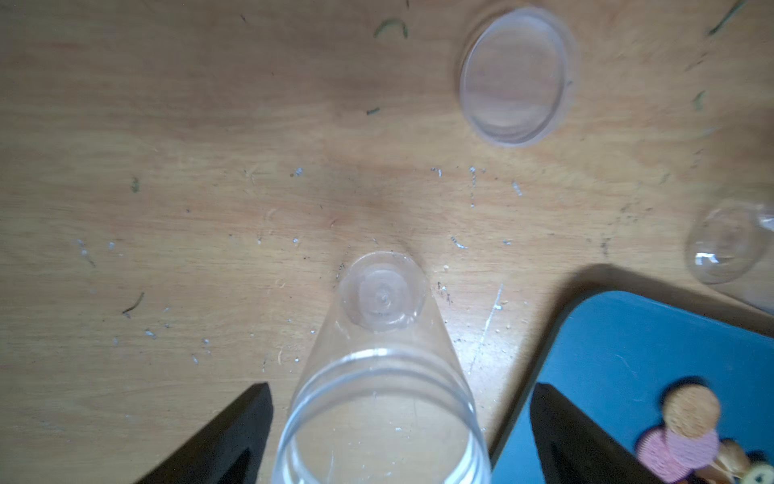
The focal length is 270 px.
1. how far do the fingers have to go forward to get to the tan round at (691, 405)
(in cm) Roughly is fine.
8 centimetres
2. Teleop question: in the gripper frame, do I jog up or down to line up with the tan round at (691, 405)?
down
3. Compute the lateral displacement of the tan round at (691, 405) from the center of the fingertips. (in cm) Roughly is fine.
right 24 centimetres
